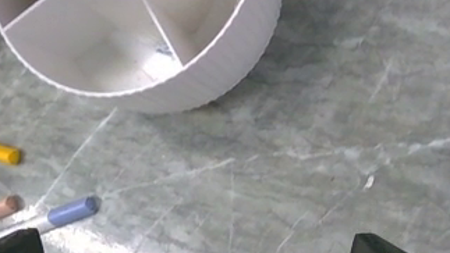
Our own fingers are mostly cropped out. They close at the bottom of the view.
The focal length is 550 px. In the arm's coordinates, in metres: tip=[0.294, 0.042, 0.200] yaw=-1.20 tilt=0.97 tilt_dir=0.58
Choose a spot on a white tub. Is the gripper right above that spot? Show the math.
White tub: at (229, 54)
Where the gripper would land: (299, 225)
Offset right in the image ≈ -0.022 m
Offset up in the image ≈ 0.086 m
Image right, in the arm's axes = (cos(yaw), sin(yaw)) = (cos(-1.20), sin(-1.20)) = (0.362, -0.932)
Image up, in the arm's axes = (-sin(yaw), cos(yaw)) = (0.932, 0.362)
Move = offset right · image right + offset up · image up = -0.022 · (0.362, -0.932) + 0.086 · (0.932, 0.362) = (0.072, 0.052) m
Goal = tip + move = (0.294, 0.042) + (0.072, 0.052) = (0.366, 0.094) m
Distance to move = √(0.072² + 0.052²) = 0.089 m
Lined up (within 0.02 m)? 0.089 ≥ 0.02, so no
